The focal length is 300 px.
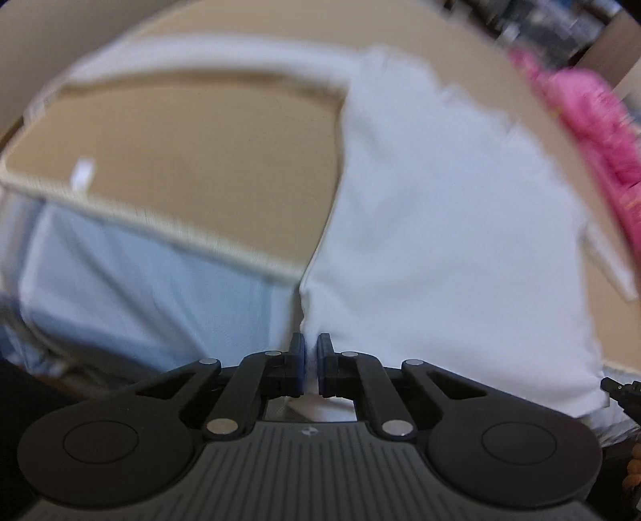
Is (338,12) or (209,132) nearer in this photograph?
(209,132)

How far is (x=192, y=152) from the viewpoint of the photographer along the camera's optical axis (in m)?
0.23

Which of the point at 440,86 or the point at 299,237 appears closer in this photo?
the point at 299,237

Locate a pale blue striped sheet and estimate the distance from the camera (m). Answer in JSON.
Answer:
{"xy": [152, 289], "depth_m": 0.177}

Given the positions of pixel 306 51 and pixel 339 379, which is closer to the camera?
pixel 339 379

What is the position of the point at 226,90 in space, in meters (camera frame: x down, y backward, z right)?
(-0.193, -0.274, -0.094)

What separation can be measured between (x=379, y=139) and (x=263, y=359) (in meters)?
0.26

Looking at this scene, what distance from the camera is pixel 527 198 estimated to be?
1.111ft

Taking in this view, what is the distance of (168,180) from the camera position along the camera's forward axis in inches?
8.35

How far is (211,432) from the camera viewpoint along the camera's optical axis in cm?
5.7

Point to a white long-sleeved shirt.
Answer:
(440, 224)

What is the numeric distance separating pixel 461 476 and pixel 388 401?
1.27 inches

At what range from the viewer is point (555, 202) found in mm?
371

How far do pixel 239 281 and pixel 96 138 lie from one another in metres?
0.20

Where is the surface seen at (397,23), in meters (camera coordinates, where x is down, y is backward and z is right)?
(-0.637, -0.564, 0.222)

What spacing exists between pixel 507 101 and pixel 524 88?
40.2 centimetres

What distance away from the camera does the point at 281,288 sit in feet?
0.66

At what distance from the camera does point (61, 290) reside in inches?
6.30

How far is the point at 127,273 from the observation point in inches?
6.90

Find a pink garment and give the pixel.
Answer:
(592, 120)
